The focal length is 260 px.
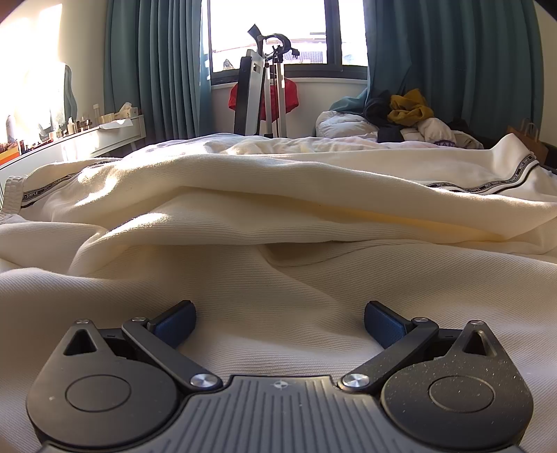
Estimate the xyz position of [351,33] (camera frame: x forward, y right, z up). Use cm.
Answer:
(123.4, 44.7, 135.2)

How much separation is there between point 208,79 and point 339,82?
823 millimetres

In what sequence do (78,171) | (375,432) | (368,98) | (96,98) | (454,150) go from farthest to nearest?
(96,98) > (368,98) > (454,150) > (78,171) > (375,432)

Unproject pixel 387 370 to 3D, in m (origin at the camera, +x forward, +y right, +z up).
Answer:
(0.064, 0.030, -0.037)

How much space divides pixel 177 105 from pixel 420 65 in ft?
5.001

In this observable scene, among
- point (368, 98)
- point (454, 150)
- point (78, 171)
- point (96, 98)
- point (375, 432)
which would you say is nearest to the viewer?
point (375, 432)

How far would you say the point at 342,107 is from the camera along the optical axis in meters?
1.208

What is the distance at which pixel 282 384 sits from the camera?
5.9 centimetres

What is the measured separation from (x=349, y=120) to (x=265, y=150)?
841 millimetres

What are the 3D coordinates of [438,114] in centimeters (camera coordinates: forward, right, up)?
(123.6, 95.3, 78.2)

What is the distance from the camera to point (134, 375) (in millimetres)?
56

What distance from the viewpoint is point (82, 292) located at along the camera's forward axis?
4.23 inches

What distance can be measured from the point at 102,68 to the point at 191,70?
81.1cm

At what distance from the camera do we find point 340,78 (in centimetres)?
132.4

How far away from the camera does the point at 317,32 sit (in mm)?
1280

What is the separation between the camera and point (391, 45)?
1.039 metres

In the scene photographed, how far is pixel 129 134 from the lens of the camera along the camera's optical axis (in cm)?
131.8

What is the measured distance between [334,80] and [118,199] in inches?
61.08

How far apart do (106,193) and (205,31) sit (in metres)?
1.704

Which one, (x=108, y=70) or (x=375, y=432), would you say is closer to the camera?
(x=375, y=432)

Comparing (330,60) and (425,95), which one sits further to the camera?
(330,60)

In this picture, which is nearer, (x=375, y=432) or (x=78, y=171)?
(x=375, y=432)

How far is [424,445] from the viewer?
35 mm
